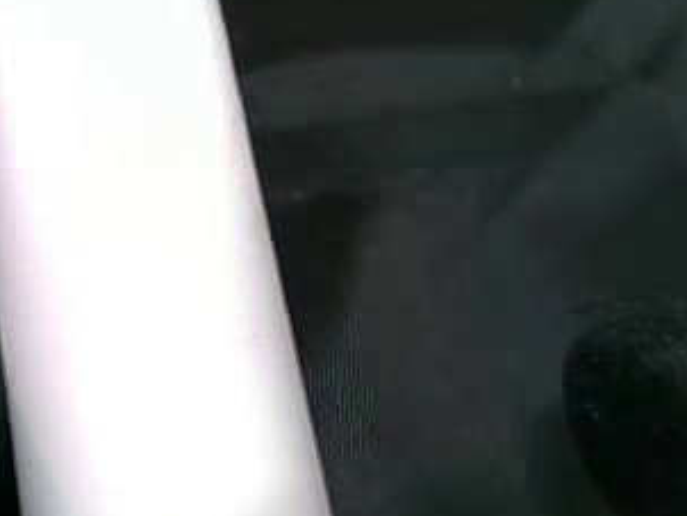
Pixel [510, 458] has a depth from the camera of 0.114 meters.
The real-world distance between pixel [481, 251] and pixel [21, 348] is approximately 0.067 meters.
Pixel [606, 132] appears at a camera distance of 0.147 meters.
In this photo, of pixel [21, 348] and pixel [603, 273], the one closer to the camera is pixel [21, 348].
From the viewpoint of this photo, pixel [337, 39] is 0.140 meters away.
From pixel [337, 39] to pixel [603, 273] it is 0.052 meters.
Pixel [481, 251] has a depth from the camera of 0.130 meters.
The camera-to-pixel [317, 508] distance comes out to 0.089 meters.
